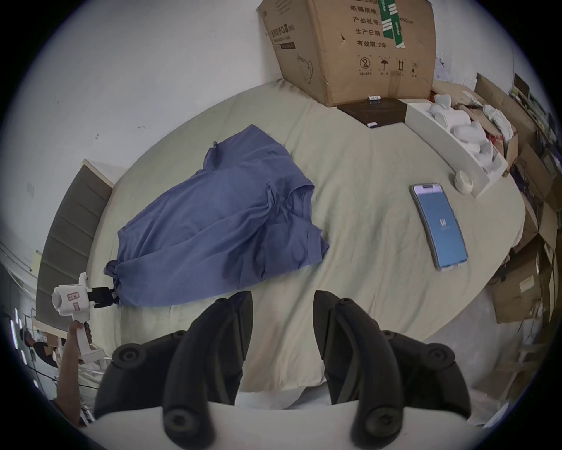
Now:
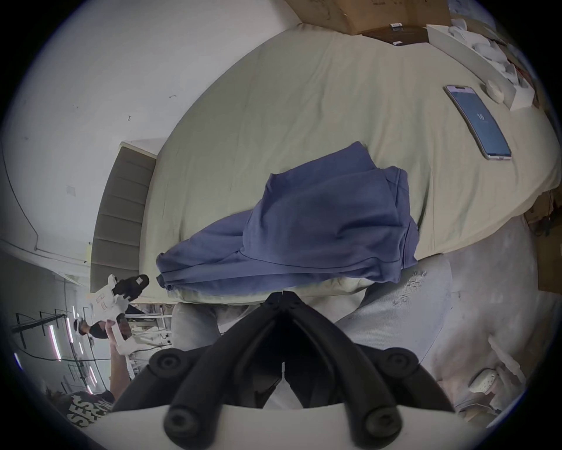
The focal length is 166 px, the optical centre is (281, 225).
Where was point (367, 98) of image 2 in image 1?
[325, 201]
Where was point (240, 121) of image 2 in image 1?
[194, 192]
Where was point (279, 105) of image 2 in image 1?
[234, 188]
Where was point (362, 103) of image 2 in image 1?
[319, 208]
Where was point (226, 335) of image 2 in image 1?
on the gripper
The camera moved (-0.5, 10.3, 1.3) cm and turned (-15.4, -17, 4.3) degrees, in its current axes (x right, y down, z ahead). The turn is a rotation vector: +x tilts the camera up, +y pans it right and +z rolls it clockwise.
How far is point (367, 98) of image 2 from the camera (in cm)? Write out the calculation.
Same point in image 1: (325, 201)
Lens distortion: too large to triangulate
Estimated depth ≈ 20.5 cm
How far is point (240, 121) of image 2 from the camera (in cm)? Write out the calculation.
Same point in image 1: (194, 192)
Lens distortion: too large to triangulate
Estimated depth ≈ 38.5 cm
